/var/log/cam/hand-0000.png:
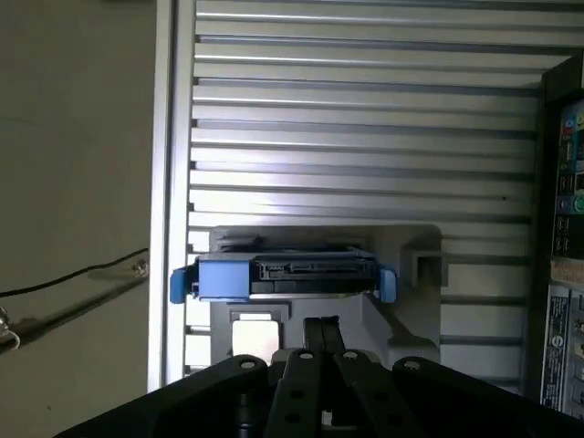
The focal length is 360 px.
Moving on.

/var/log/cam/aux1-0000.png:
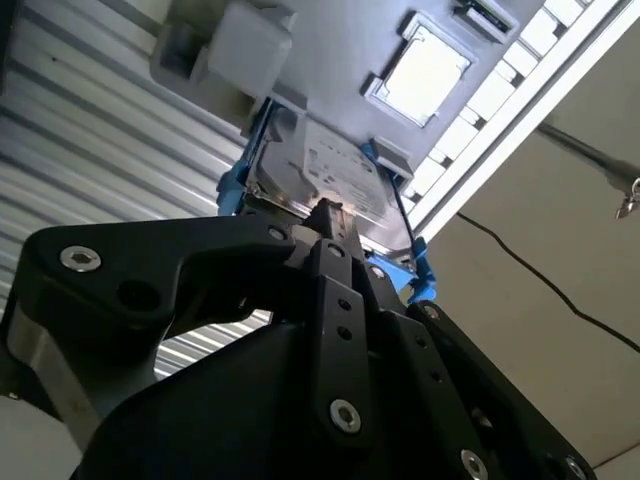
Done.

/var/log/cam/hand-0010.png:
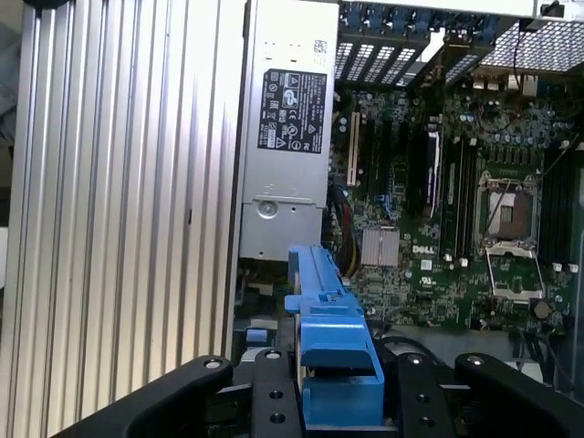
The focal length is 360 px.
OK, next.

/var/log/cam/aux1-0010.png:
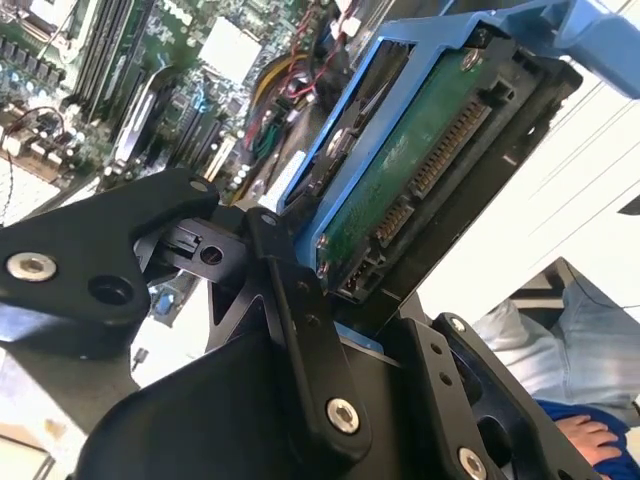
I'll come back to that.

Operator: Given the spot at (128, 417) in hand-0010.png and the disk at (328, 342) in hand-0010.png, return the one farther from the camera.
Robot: The disk at (328, 342) in hand-0010.png is the more distant one.
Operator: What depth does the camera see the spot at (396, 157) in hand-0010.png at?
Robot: Depth: 43.7 centimetres.
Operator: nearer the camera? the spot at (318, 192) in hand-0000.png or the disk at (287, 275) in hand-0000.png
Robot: the disk at (287, 275) in hand-0000.png
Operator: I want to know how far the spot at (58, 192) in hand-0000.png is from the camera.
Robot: 117.2 centimetres from the camera.
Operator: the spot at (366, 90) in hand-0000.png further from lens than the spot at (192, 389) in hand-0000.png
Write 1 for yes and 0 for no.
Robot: 1
